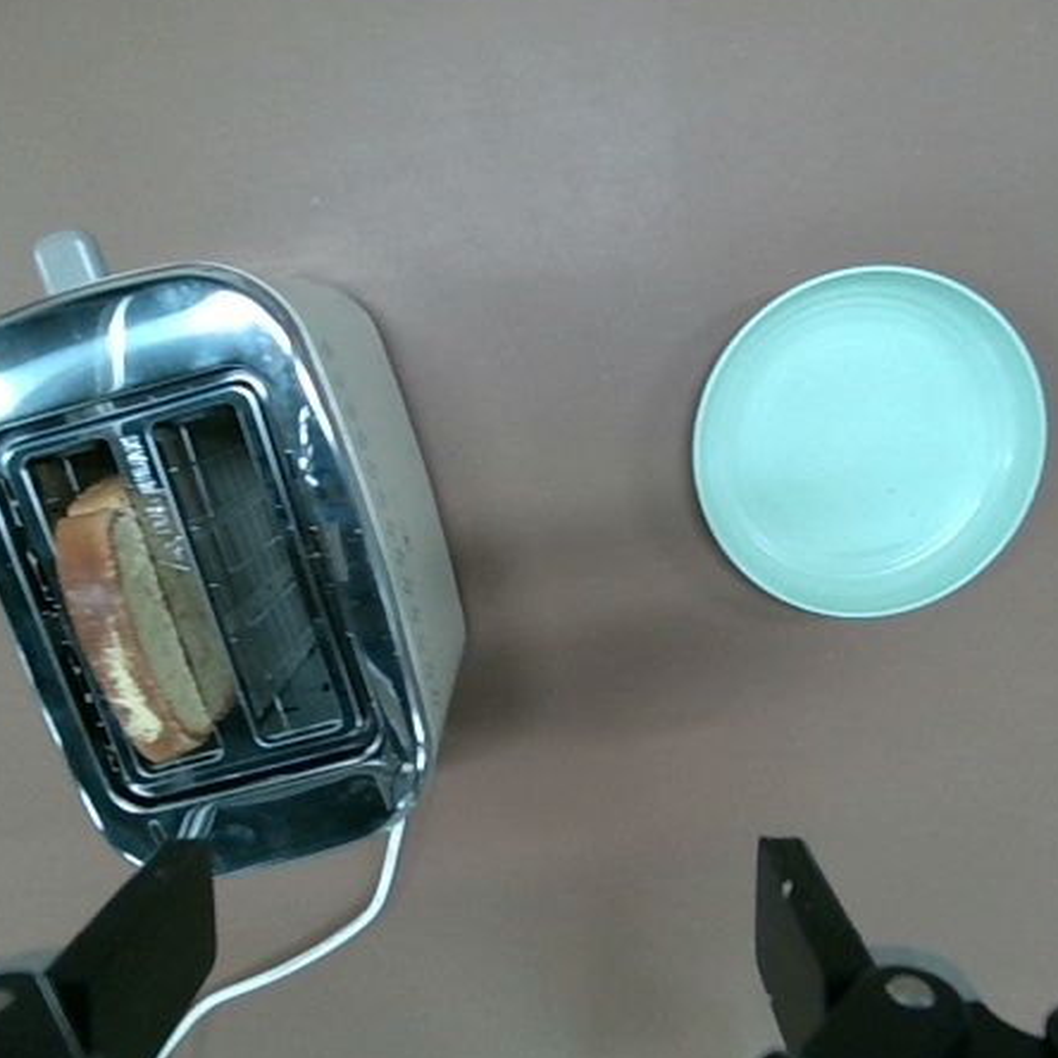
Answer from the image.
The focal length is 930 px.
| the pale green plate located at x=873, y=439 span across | 20.2 centimeters |
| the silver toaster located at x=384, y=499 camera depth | 40.1 centimeters |
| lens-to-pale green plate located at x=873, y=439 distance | 53.7 centimeters |
